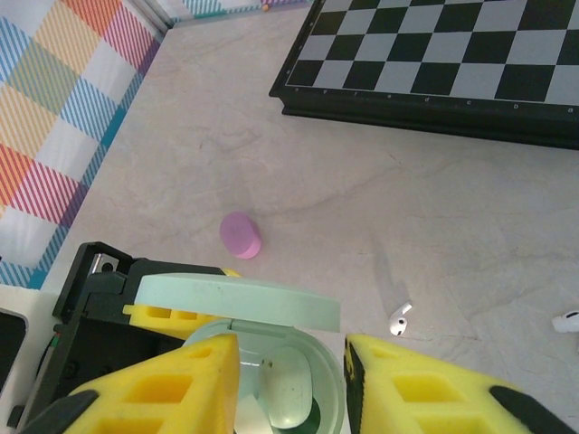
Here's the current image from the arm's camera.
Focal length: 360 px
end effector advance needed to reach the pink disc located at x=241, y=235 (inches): 12
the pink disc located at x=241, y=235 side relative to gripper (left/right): left
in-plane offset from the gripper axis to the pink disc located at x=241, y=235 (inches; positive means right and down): -2, 5
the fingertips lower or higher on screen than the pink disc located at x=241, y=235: lower
